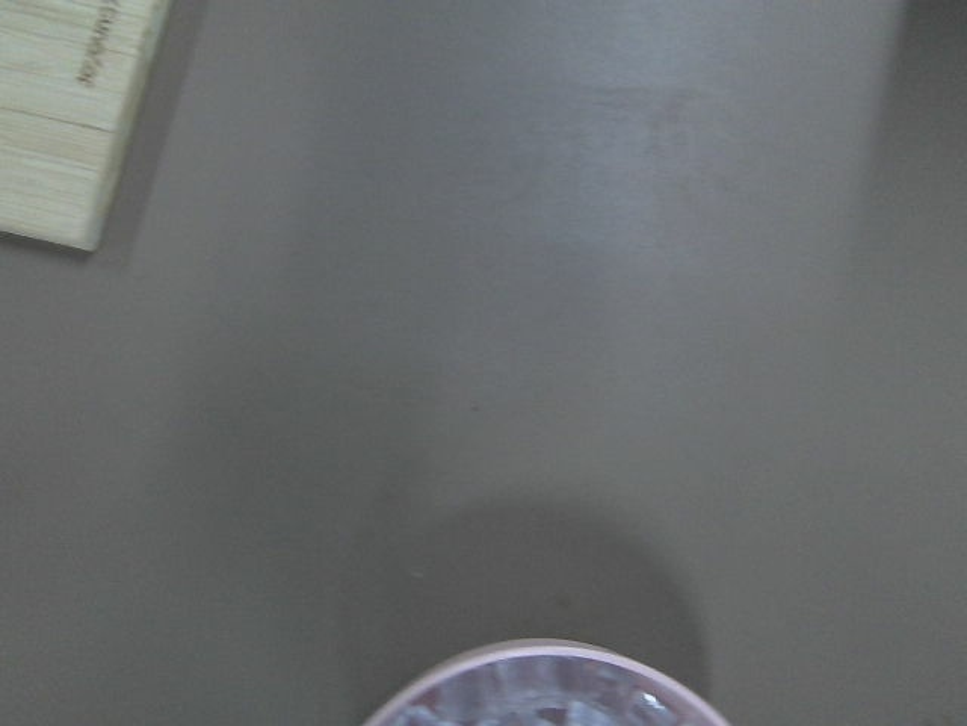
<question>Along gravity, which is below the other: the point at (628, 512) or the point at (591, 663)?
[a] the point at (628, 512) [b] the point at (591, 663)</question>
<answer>a</answer>
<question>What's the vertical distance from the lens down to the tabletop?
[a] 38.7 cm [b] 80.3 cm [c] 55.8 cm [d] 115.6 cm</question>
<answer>a</answer>
